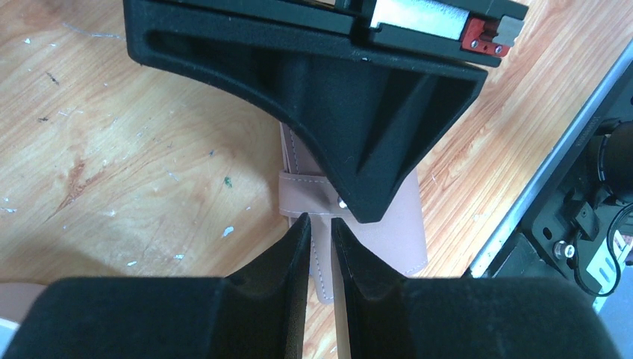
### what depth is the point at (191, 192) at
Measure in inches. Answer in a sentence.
That's 6.3 inches.

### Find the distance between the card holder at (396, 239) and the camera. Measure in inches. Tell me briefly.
Approximately 6.9 inches.

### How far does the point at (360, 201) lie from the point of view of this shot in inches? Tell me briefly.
Roughly 5.3 inches from the viewpoint.

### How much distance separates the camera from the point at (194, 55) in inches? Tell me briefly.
Approximately 2.8 inches.

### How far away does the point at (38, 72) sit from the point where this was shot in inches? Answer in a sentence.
The depth is 5.5 inches.

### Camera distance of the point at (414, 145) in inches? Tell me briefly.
Roughly 4.9 inches from the viewpoint.

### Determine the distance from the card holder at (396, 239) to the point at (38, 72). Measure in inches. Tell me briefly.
About 7.3 inches.

